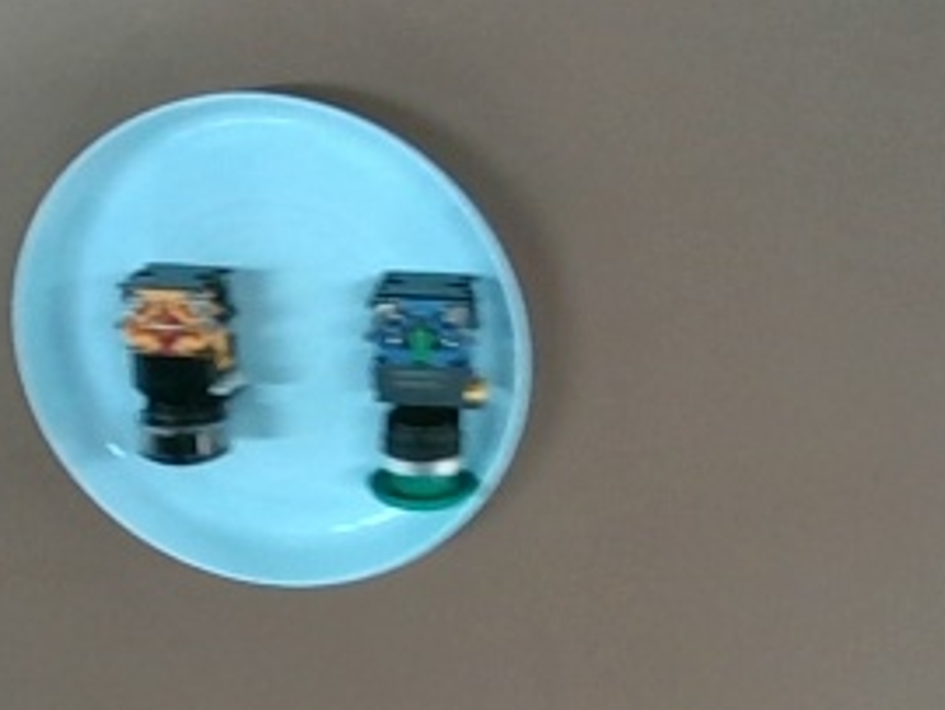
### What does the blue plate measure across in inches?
Approximately 7.4 inches.

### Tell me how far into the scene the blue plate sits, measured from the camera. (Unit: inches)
The depth is 19.3 inches.

